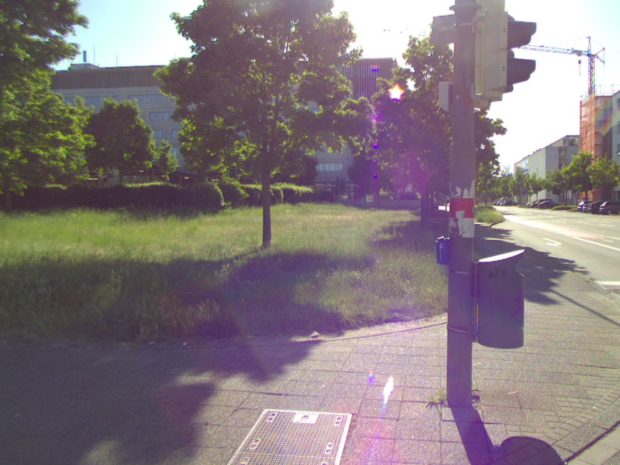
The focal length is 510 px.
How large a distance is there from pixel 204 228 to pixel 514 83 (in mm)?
19774

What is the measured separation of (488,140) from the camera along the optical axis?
22775 mm

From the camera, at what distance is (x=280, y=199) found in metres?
50.4

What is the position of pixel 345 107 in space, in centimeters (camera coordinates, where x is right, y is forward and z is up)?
(122, 1700, 404)

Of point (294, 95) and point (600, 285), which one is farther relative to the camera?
point (294, 95)

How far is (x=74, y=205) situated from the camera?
4056cm

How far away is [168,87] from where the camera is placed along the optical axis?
52.0 feet

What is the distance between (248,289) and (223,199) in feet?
106

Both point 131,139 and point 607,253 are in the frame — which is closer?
point 607,253

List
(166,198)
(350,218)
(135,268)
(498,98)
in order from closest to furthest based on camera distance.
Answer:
(498,98) → (135,268) → (350,218) → (166,198)

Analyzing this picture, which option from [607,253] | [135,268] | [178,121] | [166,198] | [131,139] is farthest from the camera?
[131,139]

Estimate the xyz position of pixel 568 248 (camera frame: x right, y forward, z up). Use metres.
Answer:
(8.86, 16.63, -0.54)

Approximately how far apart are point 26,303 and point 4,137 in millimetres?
12187

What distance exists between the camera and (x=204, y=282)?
835 centimetres

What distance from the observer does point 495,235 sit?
68.7ft

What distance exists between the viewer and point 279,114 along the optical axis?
55.5 ft

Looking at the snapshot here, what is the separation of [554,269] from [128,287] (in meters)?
8.65

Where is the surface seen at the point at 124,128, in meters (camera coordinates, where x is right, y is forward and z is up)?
(-14.60, 42.53, 8.03)

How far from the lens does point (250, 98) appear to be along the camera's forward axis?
1500cm

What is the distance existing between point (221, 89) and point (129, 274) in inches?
312

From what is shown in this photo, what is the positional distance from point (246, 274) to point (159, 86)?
10131 mm

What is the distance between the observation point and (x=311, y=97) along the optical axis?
1536 centimetres

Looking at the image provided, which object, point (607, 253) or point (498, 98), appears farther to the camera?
point (607, 253)
